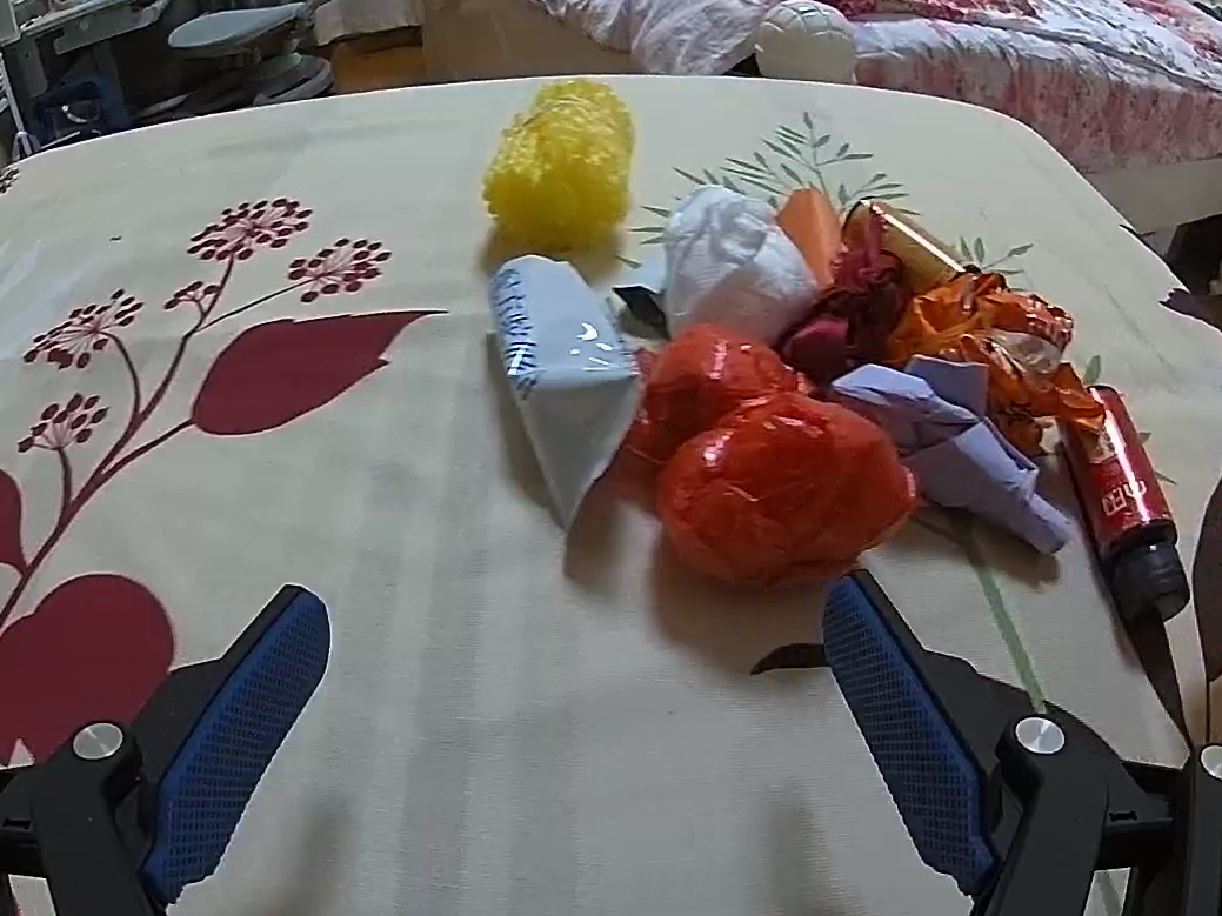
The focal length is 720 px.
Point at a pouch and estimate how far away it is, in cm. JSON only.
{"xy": [566, 372], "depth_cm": 17.8}
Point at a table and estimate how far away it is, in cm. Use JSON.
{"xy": [387, 454], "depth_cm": 19.2}
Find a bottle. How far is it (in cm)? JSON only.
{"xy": [1126, 490], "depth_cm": 14.8}
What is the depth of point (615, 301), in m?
0.237
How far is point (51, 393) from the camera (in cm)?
21.7
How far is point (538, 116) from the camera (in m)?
0.257
